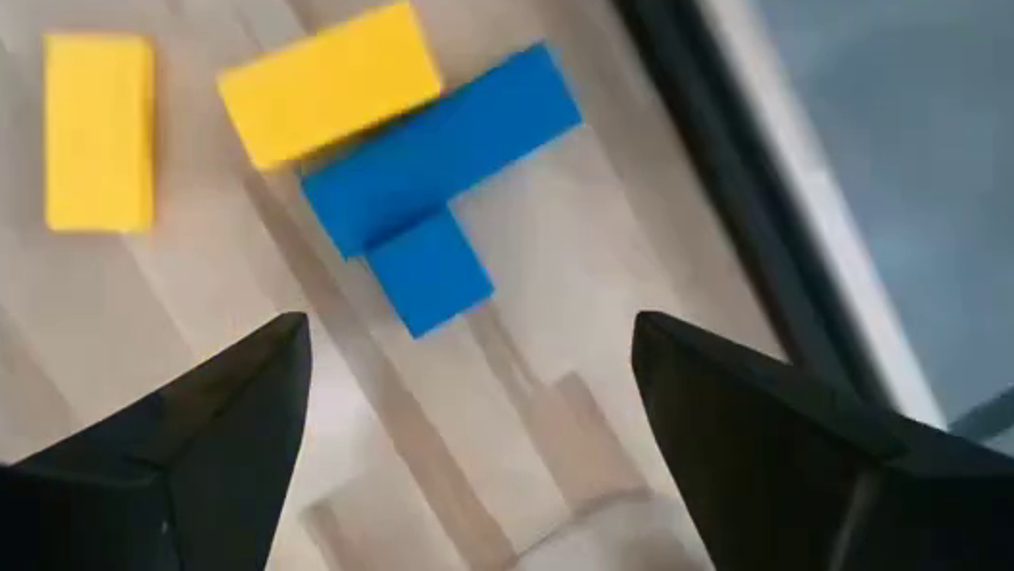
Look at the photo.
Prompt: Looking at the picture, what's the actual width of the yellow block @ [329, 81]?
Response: 0.030 meters.

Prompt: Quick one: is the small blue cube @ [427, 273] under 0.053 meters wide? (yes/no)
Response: Yes.

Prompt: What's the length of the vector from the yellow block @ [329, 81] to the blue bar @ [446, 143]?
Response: 0.042 meters.

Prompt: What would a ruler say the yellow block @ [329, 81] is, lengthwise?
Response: 0.061 meters.

